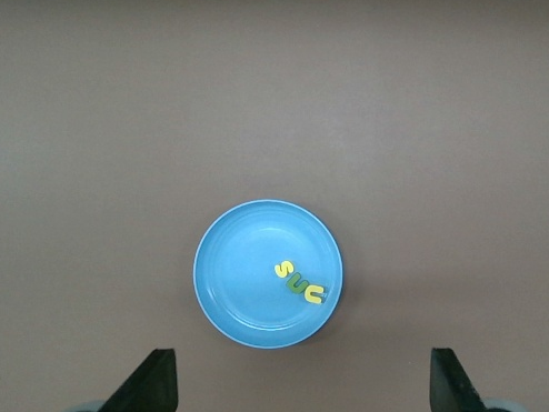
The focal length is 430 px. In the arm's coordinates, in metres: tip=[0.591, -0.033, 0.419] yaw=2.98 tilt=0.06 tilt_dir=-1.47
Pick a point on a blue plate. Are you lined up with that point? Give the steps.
Blue plate: pixel (240, 279)
Going straight down, the gripper lands at: (330, 233)
Gap right in the picture: about -0.125 m
Gap up in the picture: about -0.062 m
Picture right, in the arm's axes = (cos(yaw), sin(yaw)) = (cos(2.98), sin(2.98)) = (-0.987, 0.161)
Picture up, in the arm's axes = (-sin(yaw), cos(yaw)) = (-0.161, -0.987)
Move = gap right * picture right + gap up * picture up = -0.125 * (-0.987, 0.161) + (-0.062) * (-0.161, -0.987) = (0.133, 0.041) m
New position = tip + move = (0.591, -0.033) + (0.133, 0.041) = (0.724, 0.008) m
Distance to move = sqrt(0.133^2 + 0.041^2) = 0.139 m
Lined up (within 0.02 m)? 0.139 >= 0.02, so no
